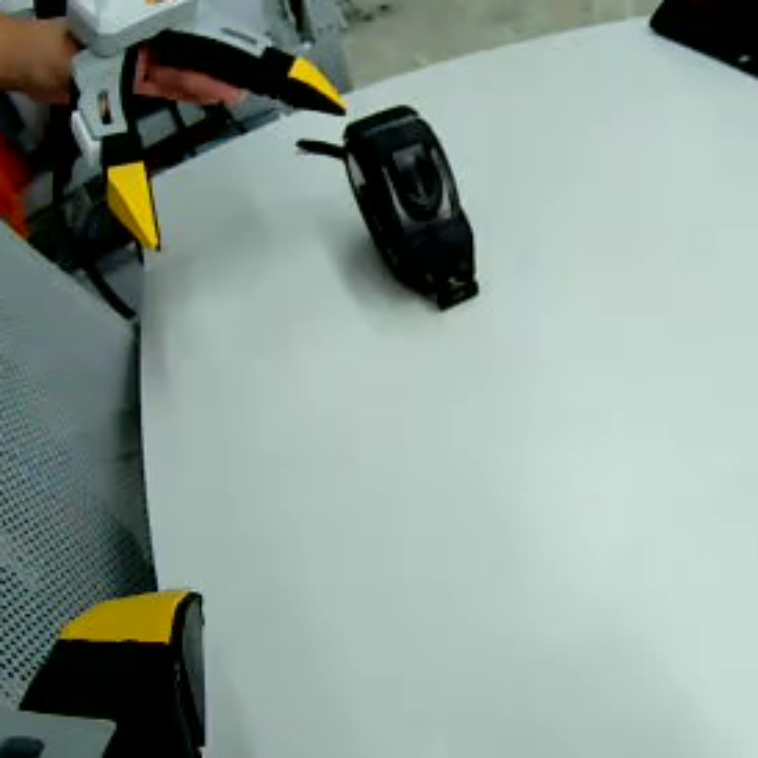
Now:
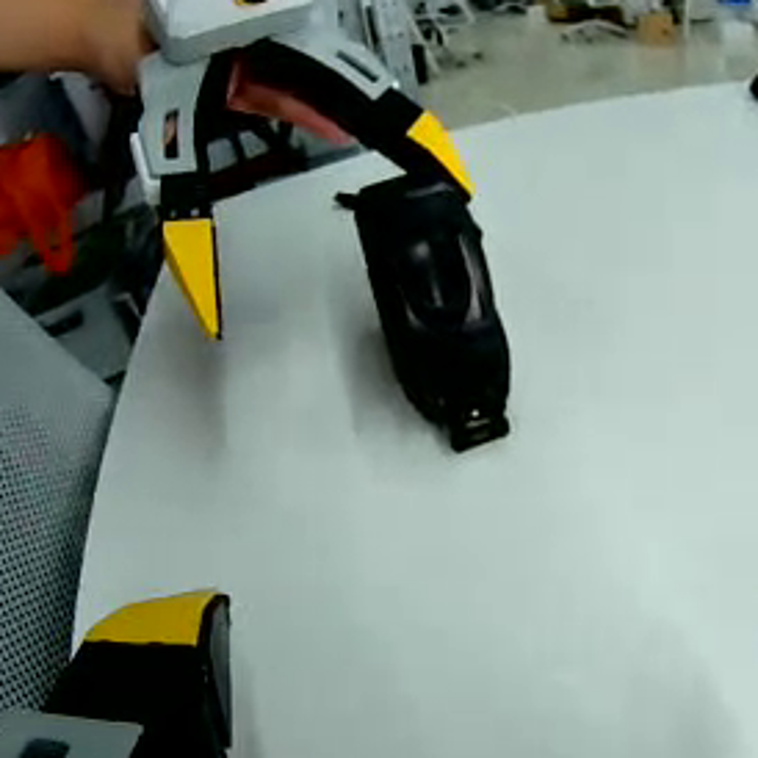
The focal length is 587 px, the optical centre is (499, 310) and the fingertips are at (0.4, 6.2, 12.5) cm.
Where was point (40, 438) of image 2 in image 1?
[81, 369]
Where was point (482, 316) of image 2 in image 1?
[451, 209]
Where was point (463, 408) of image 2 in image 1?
[444, 278]
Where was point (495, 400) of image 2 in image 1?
[466, 270]
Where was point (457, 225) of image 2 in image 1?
[429, 142]
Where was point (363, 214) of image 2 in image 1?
[354, 145]
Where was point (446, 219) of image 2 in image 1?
[421, 139]
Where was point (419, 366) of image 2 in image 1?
[405, 252]
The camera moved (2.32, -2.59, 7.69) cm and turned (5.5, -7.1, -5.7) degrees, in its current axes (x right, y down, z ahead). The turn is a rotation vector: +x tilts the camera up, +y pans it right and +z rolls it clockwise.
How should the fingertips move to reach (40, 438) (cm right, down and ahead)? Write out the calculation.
In image 1: (81, 369)
Lens distortion: too large to triangulate
Depth by eye ≈ 22.5 cm
Right of the camera ≈ -23.3 cm
Down from the camera ≈ 6.5 cm
Offset = (right, down, depth) − fingertips = (-23.3, 6.5, 22.5) − (0.4, 6.2, 12.5) = (-23.7, 0.3, 10.0) cm
Between the fingers? no
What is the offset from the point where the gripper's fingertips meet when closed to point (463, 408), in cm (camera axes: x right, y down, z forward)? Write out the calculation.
In image 1: (444, 278)
Lens distortion: small
Without the rotation = (444, 278) rotated by (-5.5, 7.1, 5.7) degrees = (517, 333)
Shift in y = 333 − 408 = -75 px
Pixels from centre = 333 − 310 = 23 px
Depth = (focal length × move down − pixels from centre × move ahead) ÷ shift = (587 × (-2.59) − 23 × 7.69) ÷ (-75) = (-1520.33 − 176.87) ÷ (-75) = -1697.2 ÷ (-75) = 22.6 cm
Right of the camera = (x − centre x) × depth ÷ focal length = (463 − 499) × 22.6 ÷ 587 = -1.4 cm
Down from the camera = (y − centre y) × depth ÷ focal length = (408 − 310) × 22.6 ÷ 587 = 3.8 cm
Offset = (right, down, depth) − fingertips = (-1.4, 3.8, 22.6) − (0.4, 6.2, 12.5) = (-1.8, -2.4, 10.1) cm
Between the fingers? no
